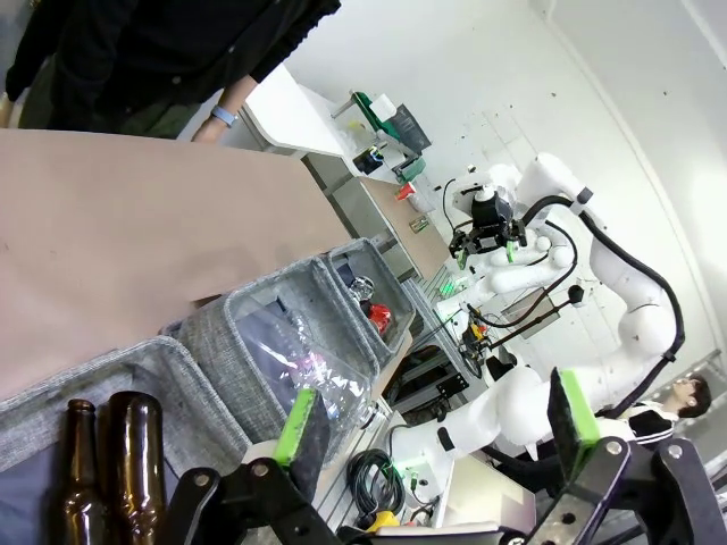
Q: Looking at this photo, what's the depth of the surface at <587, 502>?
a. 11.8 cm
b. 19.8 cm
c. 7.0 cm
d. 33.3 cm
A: c
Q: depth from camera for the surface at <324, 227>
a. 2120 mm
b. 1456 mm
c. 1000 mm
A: c
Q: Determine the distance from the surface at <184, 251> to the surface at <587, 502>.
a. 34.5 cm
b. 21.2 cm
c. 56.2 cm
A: c
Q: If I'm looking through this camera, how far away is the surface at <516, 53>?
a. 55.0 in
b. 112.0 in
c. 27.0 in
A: b
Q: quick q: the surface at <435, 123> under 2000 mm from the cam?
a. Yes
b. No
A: b
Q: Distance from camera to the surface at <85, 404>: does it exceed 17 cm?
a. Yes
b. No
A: a
